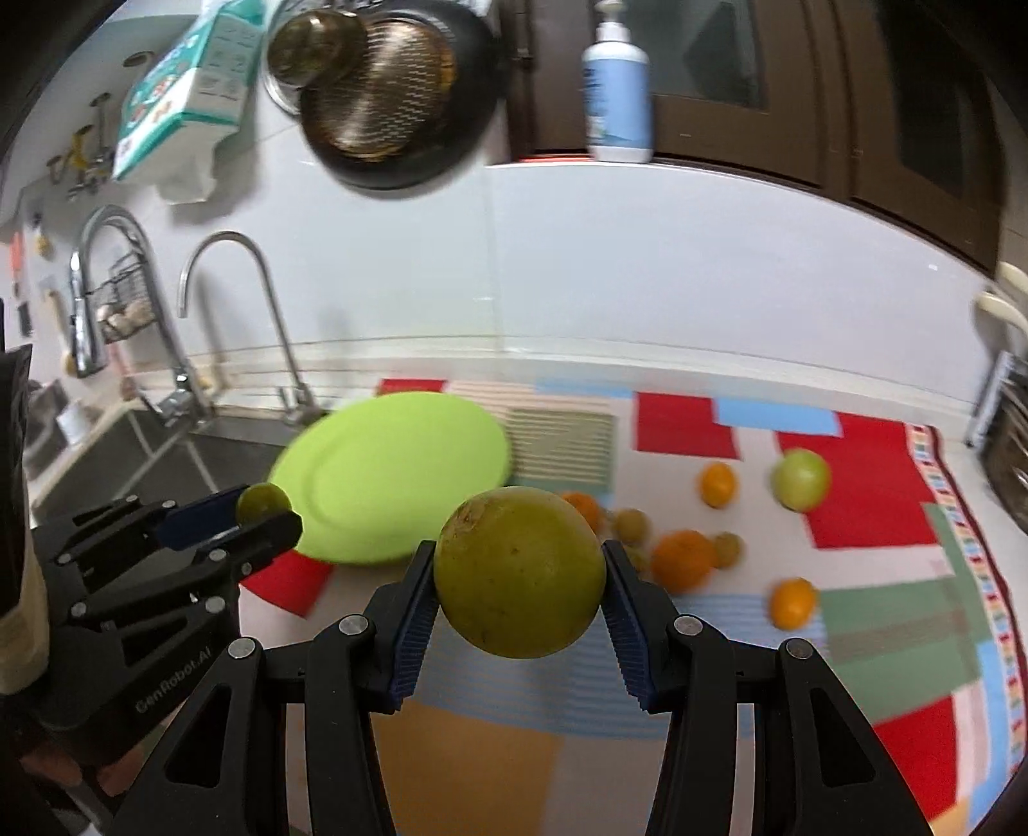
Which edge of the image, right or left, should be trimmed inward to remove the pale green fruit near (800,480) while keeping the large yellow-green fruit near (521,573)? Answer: Right
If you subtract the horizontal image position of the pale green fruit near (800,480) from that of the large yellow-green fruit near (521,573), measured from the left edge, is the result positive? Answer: No
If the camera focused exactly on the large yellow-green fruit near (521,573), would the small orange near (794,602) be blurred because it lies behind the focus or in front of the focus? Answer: Behind the focus
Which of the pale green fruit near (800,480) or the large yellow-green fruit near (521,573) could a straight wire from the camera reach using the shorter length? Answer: The large yellow-green fruit
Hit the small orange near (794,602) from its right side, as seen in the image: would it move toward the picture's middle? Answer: Yes
